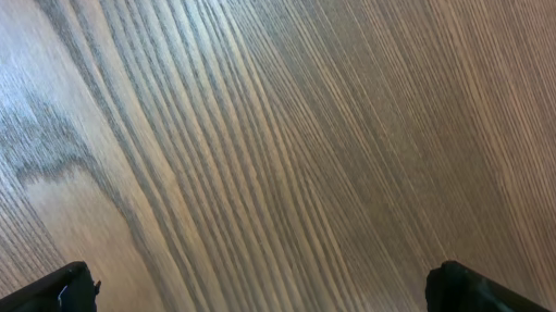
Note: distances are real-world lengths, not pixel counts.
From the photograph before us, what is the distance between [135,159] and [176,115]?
35mm

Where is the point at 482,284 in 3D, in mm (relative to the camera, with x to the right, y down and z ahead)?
(45, 28, 79)

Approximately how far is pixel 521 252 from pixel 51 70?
1.079ft

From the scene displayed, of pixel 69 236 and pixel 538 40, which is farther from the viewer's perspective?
pixel 538 40

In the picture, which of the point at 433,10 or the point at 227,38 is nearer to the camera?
the point at 227,38

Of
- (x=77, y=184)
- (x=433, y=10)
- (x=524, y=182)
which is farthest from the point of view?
(x=524, y=182)

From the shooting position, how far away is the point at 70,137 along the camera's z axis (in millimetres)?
196

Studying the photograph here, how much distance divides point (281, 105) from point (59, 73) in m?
0.13

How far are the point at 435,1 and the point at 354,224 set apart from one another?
15.4cm

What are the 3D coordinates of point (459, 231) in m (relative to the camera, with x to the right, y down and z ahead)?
(0.125, 0.052, 0.245)

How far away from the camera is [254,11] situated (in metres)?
0.21

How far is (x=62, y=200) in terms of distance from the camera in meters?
0.20

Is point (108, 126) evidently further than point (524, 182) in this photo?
No

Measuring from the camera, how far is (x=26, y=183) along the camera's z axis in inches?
7.61

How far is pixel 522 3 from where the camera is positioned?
24.2 centimetres

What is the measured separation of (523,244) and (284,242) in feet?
0.57

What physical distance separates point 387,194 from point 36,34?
229mm

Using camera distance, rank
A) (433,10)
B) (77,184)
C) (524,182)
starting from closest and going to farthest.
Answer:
(77,184) → (433,10) → (524,182)

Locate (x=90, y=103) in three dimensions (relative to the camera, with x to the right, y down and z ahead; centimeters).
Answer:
(-10.6, -3.0, 19.6)

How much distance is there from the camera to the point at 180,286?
0.21 meters

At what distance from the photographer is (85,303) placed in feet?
0.30

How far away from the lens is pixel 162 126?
0.20 metres

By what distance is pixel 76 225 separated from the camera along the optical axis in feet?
0.66
